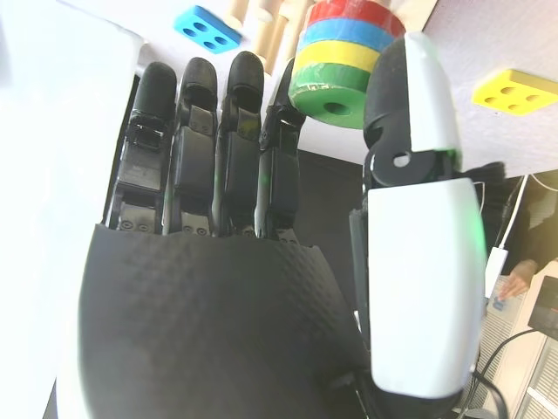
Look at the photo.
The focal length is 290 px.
Input: Give me the range from the camera to the spot at (x=57, y=264). Use inches. Number only.
Output: 16.2
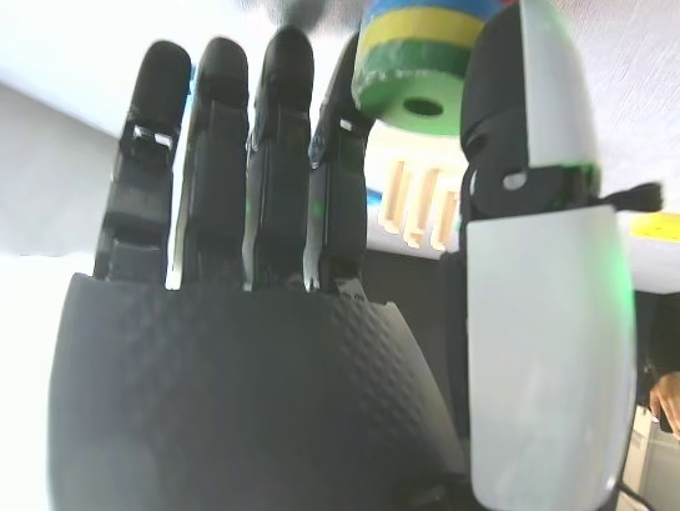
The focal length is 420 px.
Input: Give me the range from the camera to the spot at (x=28, y=199). Use inches. Number only.
Output: 13.9
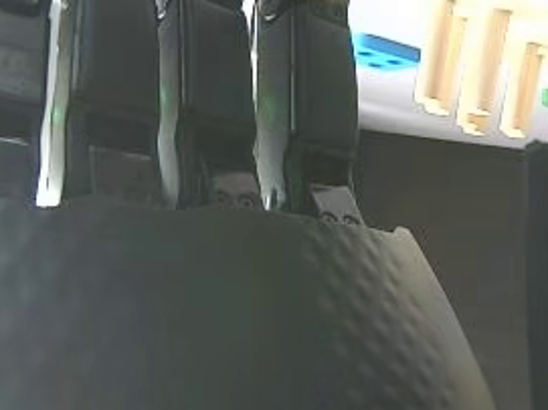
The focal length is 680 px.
Input: Give me the range from the camera to the spot at (x=500, y=239). Use inches. Number only.
Output: 33.1
